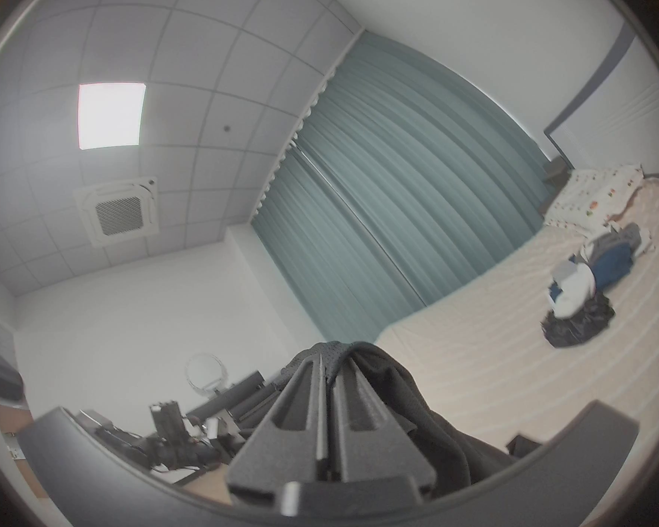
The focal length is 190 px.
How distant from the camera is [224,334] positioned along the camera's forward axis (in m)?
2.416

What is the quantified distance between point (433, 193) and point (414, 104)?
0.865 meters

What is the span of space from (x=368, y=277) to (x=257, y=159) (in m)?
2.079

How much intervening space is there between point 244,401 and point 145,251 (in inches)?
97.64

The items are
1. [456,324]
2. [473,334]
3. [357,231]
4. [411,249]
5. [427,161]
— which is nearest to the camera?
[473,334]

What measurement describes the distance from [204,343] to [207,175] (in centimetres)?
217.3

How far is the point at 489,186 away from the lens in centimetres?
123.8

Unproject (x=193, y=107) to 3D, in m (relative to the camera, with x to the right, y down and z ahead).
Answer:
(-1.248, -1.427, 1.208)

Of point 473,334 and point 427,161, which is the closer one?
point 473,334

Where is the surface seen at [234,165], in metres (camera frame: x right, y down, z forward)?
(-1.200, -1.232, 2.106)

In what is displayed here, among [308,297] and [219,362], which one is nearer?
[219,362]

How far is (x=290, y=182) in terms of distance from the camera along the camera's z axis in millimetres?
2502

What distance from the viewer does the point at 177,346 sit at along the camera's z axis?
1966 mm

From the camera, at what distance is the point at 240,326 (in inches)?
102.66

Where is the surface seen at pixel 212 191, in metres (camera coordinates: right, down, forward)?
(-1.546, -0.953, 2.203)

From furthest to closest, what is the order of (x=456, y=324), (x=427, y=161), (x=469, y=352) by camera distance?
(x=427, y=161) > (x=456, y=324) > (x=469, y=352)

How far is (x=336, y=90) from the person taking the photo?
173.1 cm

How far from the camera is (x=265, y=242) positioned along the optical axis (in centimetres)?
318.0

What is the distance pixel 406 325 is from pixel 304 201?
1.887 metres

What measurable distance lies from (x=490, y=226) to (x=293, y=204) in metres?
2.288

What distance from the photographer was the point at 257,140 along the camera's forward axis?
2.005 meters

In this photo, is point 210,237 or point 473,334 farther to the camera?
point 210,237

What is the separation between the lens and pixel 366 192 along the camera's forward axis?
1.910m
